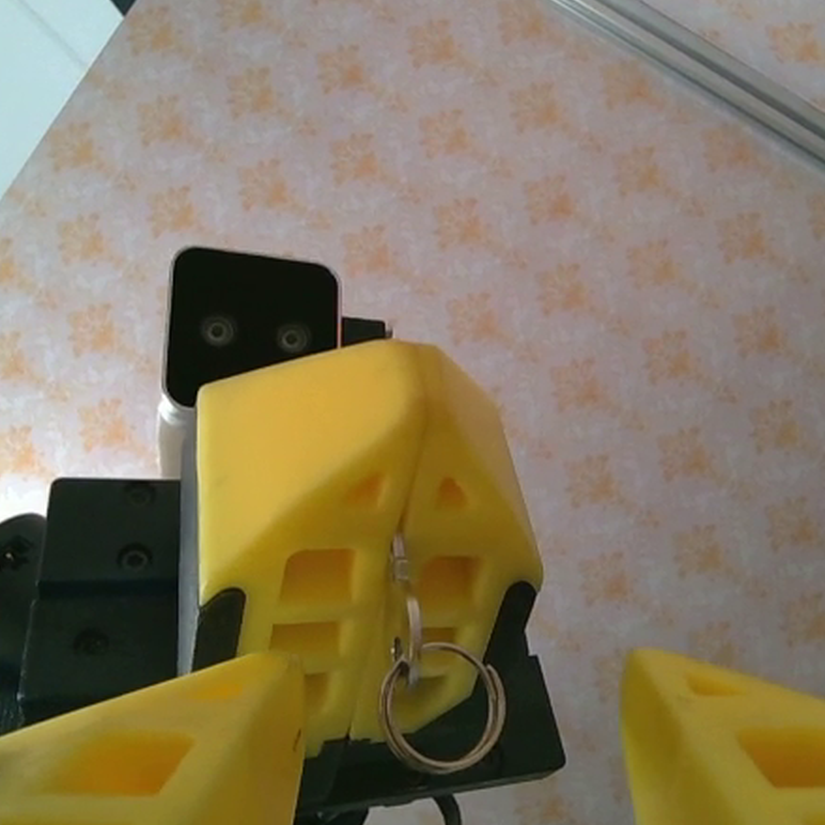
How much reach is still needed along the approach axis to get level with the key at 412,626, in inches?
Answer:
approx. 0.5 in
